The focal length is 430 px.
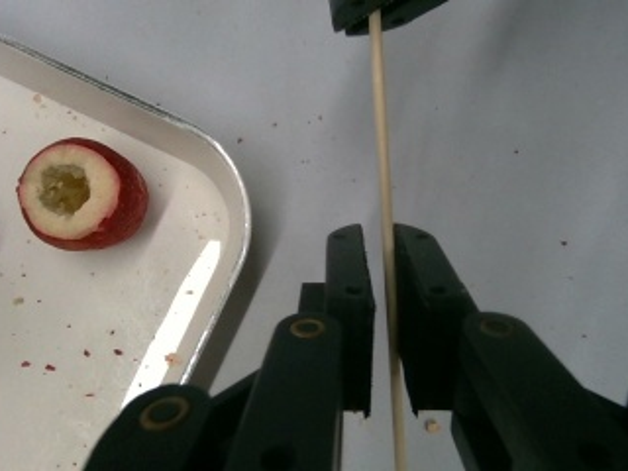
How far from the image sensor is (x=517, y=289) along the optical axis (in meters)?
0.131

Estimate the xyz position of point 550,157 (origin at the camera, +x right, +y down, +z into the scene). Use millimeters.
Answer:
(77, -25, 134)

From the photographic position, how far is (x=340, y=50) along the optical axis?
0.137m

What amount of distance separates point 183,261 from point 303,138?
53mm

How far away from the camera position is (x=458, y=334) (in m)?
0.068

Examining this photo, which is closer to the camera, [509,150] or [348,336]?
[348,336]

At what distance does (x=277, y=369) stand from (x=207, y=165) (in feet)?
0.269

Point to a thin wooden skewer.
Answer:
(379, 148)

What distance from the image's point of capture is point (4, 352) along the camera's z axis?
0.128m

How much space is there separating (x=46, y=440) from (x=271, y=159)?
0.348 ft

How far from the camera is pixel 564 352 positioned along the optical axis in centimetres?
13.0

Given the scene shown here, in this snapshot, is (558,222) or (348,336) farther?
(558,222)

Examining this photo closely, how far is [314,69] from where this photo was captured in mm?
137

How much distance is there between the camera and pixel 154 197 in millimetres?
131

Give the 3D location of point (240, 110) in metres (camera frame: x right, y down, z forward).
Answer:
(-0.023, -0.040, 0.136)

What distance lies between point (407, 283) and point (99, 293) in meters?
0.096

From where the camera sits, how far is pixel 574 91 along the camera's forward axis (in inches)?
5.34
